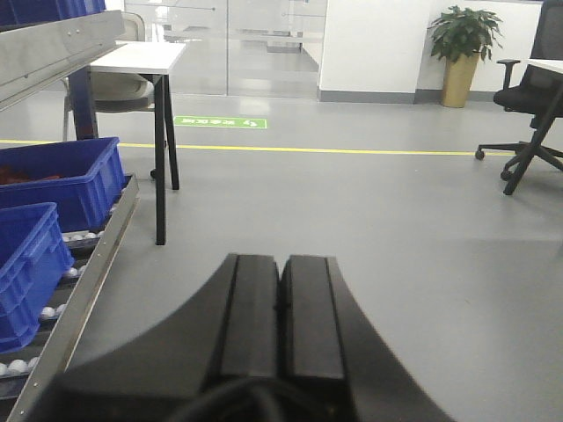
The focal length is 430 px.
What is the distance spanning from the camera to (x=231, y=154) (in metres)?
2.90

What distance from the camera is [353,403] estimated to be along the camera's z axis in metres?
0.07

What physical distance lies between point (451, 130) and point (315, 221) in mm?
2049

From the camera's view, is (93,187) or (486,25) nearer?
(93,187)

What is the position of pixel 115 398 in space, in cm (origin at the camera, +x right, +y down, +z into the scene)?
(-2.2, 2.9, 6.0)

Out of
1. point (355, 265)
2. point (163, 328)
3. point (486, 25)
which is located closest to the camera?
point (163, 328)

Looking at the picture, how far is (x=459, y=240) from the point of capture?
2.00m

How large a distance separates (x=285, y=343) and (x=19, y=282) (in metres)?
0.96

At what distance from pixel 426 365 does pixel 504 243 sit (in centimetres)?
93.9

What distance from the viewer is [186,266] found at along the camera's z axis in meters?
1.73

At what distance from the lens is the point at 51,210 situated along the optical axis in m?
1.04

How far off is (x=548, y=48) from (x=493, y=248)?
1.63 m

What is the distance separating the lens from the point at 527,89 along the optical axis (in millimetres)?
2752

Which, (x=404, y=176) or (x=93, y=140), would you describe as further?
(x=404, y=176)

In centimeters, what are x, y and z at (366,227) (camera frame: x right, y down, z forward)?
(44.7, 17.2, 208.1)

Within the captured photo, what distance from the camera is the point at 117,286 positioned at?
5.277ft

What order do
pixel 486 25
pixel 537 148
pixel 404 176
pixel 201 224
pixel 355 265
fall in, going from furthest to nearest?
1. pixel 486 25
2. pixel 404 176
3. pixel 537 148
4. pixel 201 224
5. pixel 355 265

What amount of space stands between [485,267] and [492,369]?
1.905ft

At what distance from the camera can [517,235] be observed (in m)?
2.06

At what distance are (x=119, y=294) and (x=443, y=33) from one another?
372.1 cm

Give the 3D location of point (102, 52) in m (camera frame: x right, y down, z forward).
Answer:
(-0.470, -0.385, 1.211)

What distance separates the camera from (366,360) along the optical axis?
0.08 meters

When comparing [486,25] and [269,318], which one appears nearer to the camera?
[269,318]
